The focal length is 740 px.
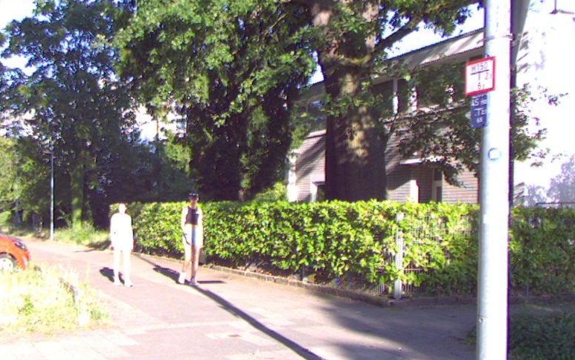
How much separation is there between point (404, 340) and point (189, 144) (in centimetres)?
1747

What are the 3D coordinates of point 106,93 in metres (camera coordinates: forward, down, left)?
(36.63, -4.26, 9.04)

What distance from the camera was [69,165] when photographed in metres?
38.8

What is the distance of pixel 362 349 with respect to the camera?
813cm

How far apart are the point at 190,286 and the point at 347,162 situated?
14.4 ft

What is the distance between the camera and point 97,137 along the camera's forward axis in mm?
38177

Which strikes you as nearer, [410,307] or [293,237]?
[410,307]

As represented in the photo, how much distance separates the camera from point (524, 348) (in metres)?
8.43

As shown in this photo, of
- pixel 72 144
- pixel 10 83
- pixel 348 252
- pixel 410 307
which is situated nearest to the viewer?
pixel 410 307

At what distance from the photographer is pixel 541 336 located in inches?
334

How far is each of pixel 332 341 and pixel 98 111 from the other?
95.9 ft

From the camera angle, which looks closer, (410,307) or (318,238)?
(410,307)

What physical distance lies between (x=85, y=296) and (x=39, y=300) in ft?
2.45

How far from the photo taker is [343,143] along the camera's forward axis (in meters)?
15.9

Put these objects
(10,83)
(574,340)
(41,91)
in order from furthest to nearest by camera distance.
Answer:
(10,83), (41,91), (574,340)

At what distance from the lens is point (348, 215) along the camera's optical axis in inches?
517

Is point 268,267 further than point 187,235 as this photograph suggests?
Yes

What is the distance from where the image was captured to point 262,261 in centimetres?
1642

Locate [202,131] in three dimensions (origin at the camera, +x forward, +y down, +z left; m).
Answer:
(24.59, -1.56, 2.80)

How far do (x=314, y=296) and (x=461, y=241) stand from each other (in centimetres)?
240

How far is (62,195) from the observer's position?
43.3m

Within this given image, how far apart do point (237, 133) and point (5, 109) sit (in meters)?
20.0

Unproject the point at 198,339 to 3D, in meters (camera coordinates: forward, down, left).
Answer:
(8.40, 1.76, 1.02)
